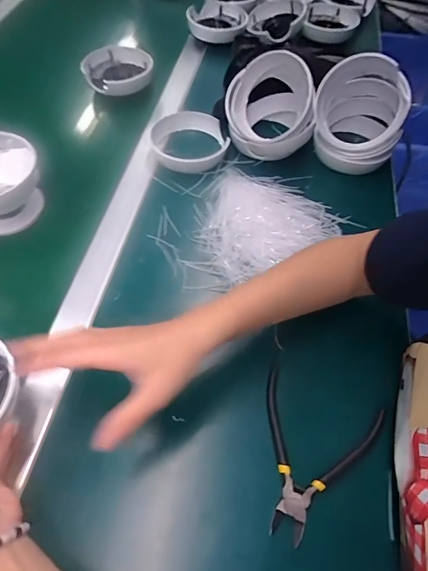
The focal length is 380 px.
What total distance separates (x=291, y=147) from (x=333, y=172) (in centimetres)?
7.5

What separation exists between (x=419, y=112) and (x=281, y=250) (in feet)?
2.38

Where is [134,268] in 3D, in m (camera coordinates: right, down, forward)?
(-0.096, -0.021, 0.457)

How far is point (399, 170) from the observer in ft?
2.87

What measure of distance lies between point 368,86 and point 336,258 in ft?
1.13

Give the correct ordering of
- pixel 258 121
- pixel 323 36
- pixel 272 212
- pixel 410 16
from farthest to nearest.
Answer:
pixel 410 16 > pixel 323 36 > pixel 258 121 > pixel 272 212

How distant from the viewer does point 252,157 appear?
581mm

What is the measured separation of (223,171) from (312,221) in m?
0.15

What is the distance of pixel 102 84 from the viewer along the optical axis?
0.66 meters

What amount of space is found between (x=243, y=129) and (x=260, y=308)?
33.7 cm

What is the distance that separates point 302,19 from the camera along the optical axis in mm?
709

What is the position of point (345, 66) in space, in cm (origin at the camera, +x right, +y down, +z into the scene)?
(17.5, -29.1, 50.8)

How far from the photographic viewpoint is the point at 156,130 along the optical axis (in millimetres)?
596

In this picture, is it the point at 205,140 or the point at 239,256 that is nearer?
the point at 239,256

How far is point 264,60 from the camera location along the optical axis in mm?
532

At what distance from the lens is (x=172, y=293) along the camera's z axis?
17.72 inches

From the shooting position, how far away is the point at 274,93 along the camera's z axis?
59.8 centimetres

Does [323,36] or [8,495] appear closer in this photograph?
[8,495]

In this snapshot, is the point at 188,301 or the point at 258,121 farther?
the point at 258,121

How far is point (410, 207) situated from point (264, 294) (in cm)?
71.5

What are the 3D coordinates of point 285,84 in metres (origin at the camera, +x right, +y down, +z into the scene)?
(0.107, -0.302, 0.574)

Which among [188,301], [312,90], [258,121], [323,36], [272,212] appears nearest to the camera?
[188,301]

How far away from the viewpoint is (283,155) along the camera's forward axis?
57.1 centimetres
